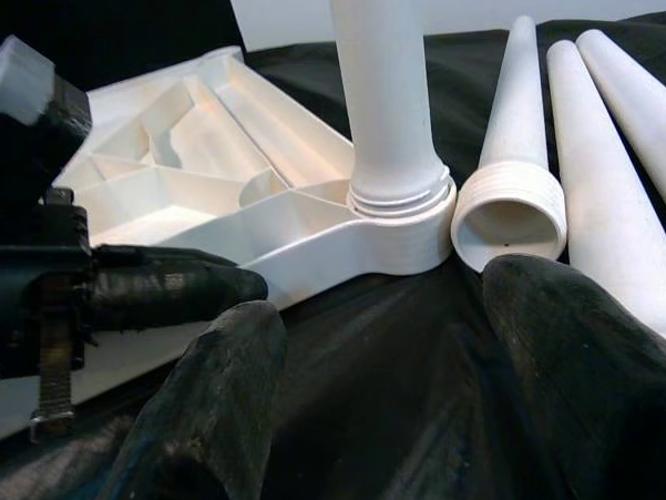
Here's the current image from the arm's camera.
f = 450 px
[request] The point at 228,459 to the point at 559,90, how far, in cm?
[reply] 36.7 cm.
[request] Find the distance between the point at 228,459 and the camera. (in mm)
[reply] 63 mm.
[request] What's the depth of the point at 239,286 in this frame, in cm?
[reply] 18.7 cm.
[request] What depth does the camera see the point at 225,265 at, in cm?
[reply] 19.2 cm.
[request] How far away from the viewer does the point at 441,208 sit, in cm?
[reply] 22.1 cm.
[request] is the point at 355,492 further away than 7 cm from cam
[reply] Yes.
